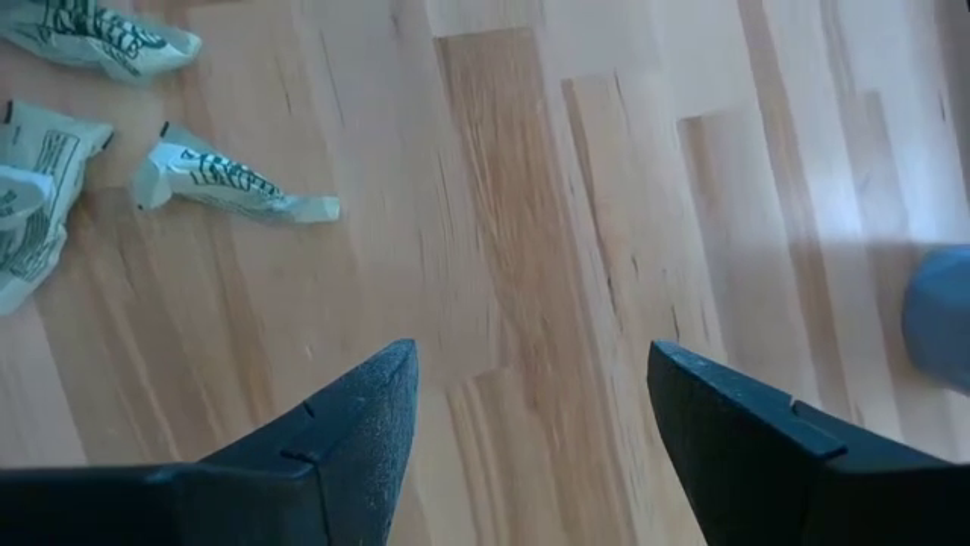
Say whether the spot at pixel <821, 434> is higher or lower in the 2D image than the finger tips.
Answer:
The spot at pixel <821, 434> is lower in the 2D image.
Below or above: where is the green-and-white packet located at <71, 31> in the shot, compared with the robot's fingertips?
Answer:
In the shot, the green-and-white packet located at <71, 31> is above the robot's fingertips.
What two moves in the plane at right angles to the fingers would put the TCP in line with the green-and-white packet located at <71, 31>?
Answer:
I'd say 0.121 m left and 0.071 m up.
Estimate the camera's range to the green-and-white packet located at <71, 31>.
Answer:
Roughly 0.129 m from the viewpoint.
